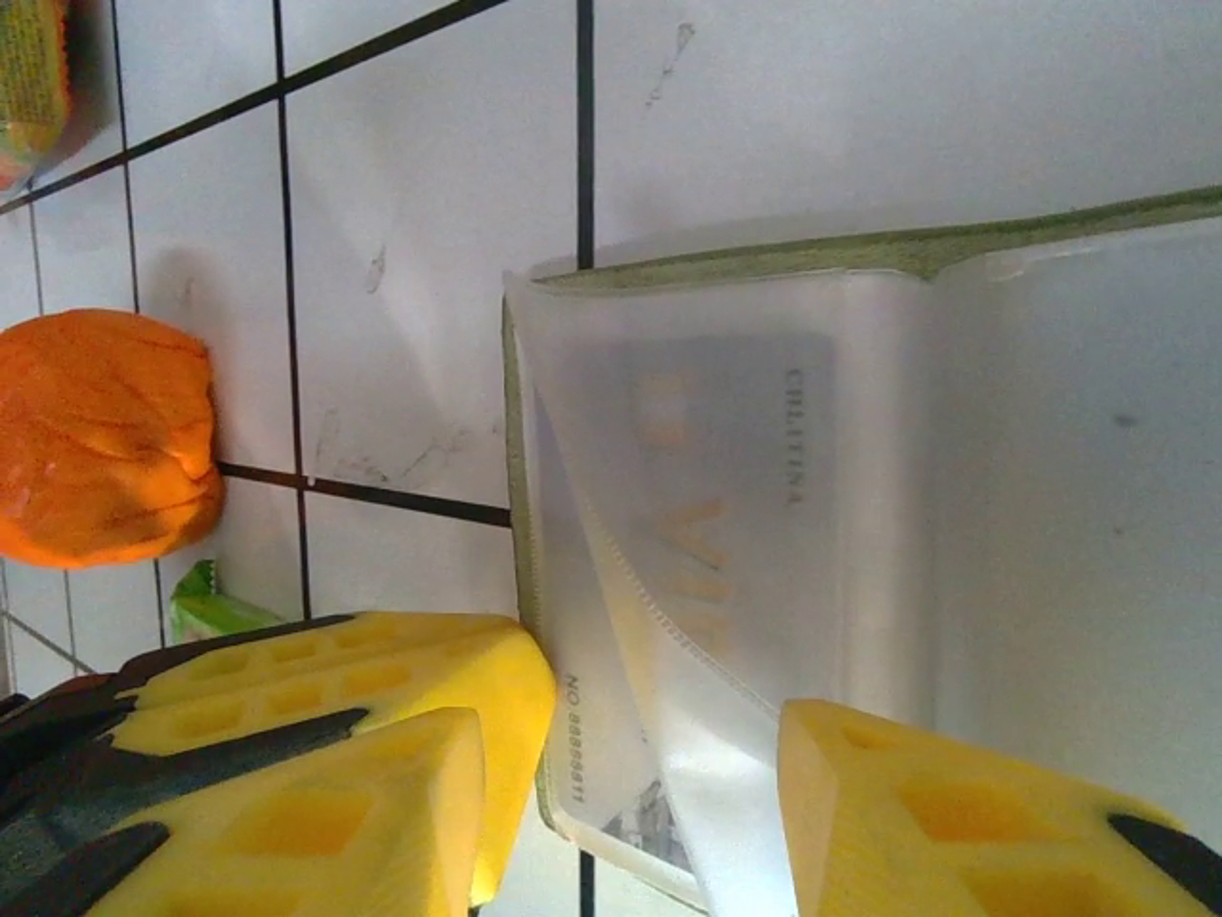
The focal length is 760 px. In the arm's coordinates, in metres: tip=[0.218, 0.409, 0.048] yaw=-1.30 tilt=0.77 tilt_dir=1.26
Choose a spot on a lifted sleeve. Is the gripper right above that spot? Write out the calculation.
Lifted sleeve: pixel (762, 767)
Spot straight below the gripper: (727, 689)
Error right in the picture ≈ 0.005 m
Error up in the picture ≈ -0.011 m
Picture right, in the arm's axes = (cos(yaw), sin(yaw)) = (cos(-1.30), sin(-1.30)) = (0.267, -0.964)
Picture up, in the arm's axes = (-sin(yaw), cos(yaw)) = (0.964, 0.267)
Move = error right × picture right + error up × picture up = 0.005 × (0.267, -0.964) + (-0.011) × (0.964, 0.267) = (-0.009, -0.008) m
New position = tip + move = (0.218, 0.409) + (-0.009, -0.008) = (0.209, 0.401) m
Length of the move = √((-0.009)² + (-0.008)²) = 0.012 m
Lined up (within 0.02 m)? 0.012 < 0.02, so yes
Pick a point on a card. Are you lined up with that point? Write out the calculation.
Card: pixel (716, 459)
Spot straight below the gripper: (727, 689)
Error right in the picture ≈ -0.001 m
Error up in the picture ≈ 0.034 m
Picture right, in the arm's axes = (cos(yaw), sin(yaw)) = (cos(-1.30), sin(-1.30)) = (0.267, -0.964)
Picture up, in the arm's axes = (-sin(yaw), cos(yaw)) = (0.964, 0.267)
Move = error right × picture right + error up × picture up = -0.001 × (0.267, -0.964) + 0.034 × (0.964, 0.267) = (0.033, 0.010) m
New position = tip + move = (0.218, 0.409) + (0.033, 0.010) = (0.251, 0.419) m
Length of the move = √(0.033² + 0.010²) = 0.034 m
Lined up (within 0.02 m)? 0.034 ≥ 0.02, so no
